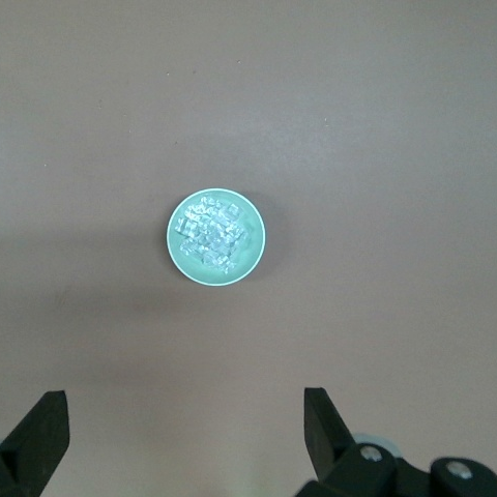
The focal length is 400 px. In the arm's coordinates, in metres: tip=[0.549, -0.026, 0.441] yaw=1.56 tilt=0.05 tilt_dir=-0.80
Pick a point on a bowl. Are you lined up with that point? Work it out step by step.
Bowl: pixel (215, 238)
Where the gripper would land: (213, 247)
Offset right in the picture ~ 0.004 m
Offset up in the picture ~ 0.013 m
Picture right, in the arm's axes = (cos(yaw), sin(yaw)) = (cos(1.56), sin(1.56)) = (0.011, 1.000)
Picture up, in the arm's axes = (-sin(yaw), cos(yaw)) = (-1.000, 0.011)
Move = offset right * picture right + offset up * picture up = 0.004 * (0.011, 1.000) + 0.013 * (-1.000, 0.011) = (-0.013, 0.004) m
New position = tip + move = (0.549, -0.026) + (-0.013, 0.004) = (0.536, -0.022) m
Distance to move = sqrt((-0.013)**2 + 0.004**2) = 0.014 m
Lined up (within 0.02 m)? 0.014 < 0.02, so yes
